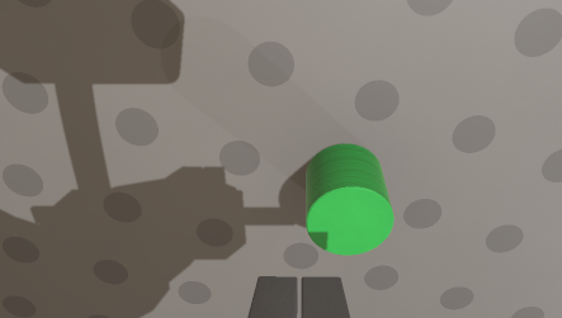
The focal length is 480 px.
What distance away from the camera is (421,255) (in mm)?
270

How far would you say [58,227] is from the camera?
268 mm

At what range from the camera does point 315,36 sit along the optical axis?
209 mm

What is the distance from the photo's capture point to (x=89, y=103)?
229 mm

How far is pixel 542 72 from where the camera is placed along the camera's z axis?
213mm

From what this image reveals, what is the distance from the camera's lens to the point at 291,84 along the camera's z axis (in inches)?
8.67

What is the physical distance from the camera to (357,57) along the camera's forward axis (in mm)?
213

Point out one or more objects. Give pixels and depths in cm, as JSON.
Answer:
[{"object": "cylinder", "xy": [346, 200], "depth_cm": 20.5}]

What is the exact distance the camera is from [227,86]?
22.2cm
